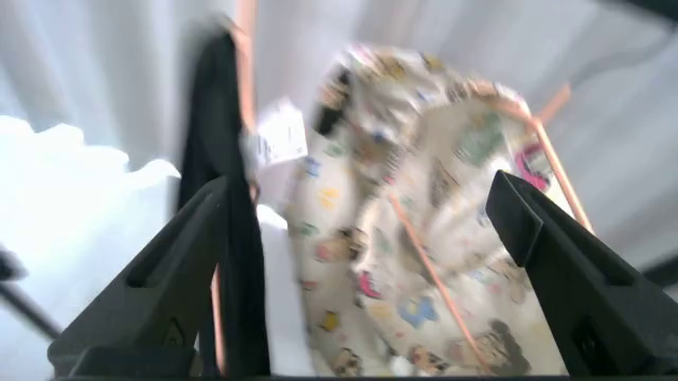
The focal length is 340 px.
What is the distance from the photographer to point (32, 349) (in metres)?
0.860

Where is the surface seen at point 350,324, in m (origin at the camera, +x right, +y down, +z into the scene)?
(0.015, 0.139, 0.354)

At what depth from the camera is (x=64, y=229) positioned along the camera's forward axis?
1.068 metres

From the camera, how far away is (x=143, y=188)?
4.042 feet

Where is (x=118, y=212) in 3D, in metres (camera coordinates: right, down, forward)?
(-0.740, 0.076, 1.158)

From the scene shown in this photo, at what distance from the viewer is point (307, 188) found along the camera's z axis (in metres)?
0.353

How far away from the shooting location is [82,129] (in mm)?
1302

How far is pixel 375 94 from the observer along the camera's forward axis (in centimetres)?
28.2

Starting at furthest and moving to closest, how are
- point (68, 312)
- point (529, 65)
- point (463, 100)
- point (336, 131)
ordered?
point (68, 312)
point (529, 65)
point (336, 131)
point (463, 100)

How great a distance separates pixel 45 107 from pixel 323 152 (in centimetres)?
144.7

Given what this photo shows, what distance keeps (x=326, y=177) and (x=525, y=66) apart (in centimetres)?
52.1

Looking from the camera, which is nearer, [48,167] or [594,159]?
[594,159]

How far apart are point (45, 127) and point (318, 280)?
4.663 ft

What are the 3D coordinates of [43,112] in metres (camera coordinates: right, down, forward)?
(-1.092, -0.289, 1.268)

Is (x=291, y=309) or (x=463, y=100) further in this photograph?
(x=291, y=309)

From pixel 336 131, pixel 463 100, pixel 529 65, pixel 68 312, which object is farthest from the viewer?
pixel 68 312

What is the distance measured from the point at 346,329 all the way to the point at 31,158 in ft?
4.496

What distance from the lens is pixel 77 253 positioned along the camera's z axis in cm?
103.8

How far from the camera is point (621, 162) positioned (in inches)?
28.74

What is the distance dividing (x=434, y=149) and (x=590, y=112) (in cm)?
61.3

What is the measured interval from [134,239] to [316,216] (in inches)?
39.53

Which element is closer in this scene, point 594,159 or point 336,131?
point 336,131

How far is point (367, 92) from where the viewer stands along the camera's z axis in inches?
11.41
